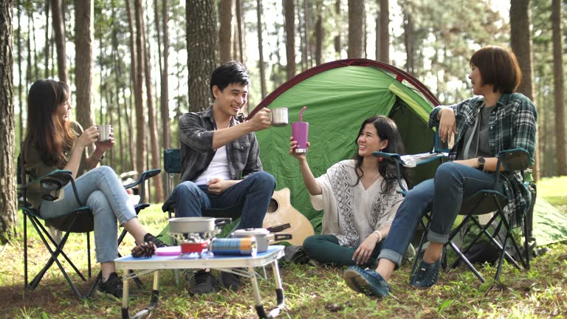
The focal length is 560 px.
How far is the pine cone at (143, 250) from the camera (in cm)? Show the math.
Edges: (131, 250), (155, 249)
Physical span ≈ 9.3 cm
Span in the image = sqrt((155 - 131)^2 + (250 - 249)^2) = 24 px
Depth = focal length * physical span / span in the image = 560 * 9.3 / 24 = 217.0 cm
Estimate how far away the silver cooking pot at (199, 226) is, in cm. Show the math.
Edges: (168, 221), (230, 221)
Physical span ≈ 23.6 cm
Span in the image = 230 - 168 = 62 px
Depth = focal length * physical span / span in the image = 560 * 23.6 / 62 = 213.2 cm
